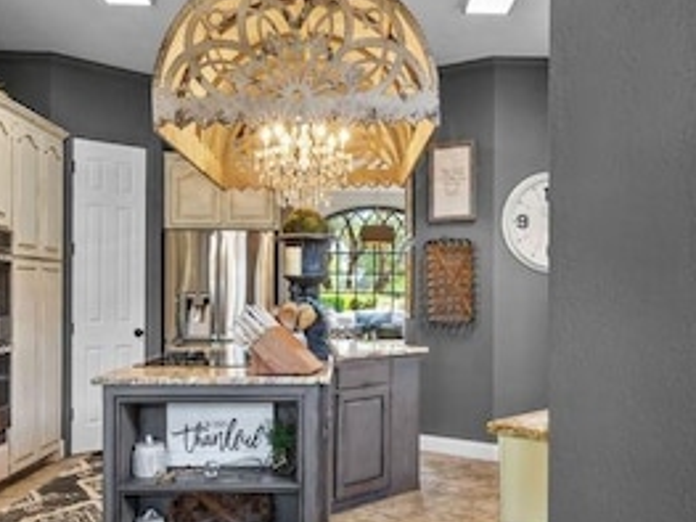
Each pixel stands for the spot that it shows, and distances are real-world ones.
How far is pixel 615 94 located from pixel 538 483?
3.22 ft

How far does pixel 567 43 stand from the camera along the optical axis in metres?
1.34

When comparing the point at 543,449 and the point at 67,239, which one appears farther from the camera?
the point at 67,239

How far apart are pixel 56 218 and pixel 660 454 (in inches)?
209

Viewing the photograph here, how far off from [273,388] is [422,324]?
3.18m

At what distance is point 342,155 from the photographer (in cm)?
368

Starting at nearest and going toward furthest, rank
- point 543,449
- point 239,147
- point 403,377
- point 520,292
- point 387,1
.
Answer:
point 543,449
point 387,1
point 239,147
point 403,377
point 520,292

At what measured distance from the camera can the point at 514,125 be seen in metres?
6.03

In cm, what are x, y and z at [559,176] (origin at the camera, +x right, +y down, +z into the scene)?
(38, -15, 136)

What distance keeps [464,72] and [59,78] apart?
3.10 m

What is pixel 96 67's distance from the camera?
20.4 ft

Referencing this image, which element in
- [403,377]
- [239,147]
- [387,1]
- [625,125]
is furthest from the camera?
[403,377]

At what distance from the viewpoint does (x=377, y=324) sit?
8.10 meters

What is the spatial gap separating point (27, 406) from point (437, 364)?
296cm

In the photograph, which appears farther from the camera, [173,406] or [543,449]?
[173,406]

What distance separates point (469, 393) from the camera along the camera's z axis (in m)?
6.00

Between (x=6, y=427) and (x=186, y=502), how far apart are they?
2.16 meters

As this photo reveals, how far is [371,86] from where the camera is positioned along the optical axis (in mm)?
2852

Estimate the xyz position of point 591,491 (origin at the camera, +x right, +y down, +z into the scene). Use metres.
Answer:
(0.41, 0.39, 1.29)

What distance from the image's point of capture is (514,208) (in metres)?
5.98

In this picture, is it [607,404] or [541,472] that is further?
[541,472]

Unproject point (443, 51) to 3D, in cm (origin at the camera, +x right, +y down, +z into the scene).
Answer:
(72, -156, 584)

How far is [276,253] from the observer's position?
6375mm
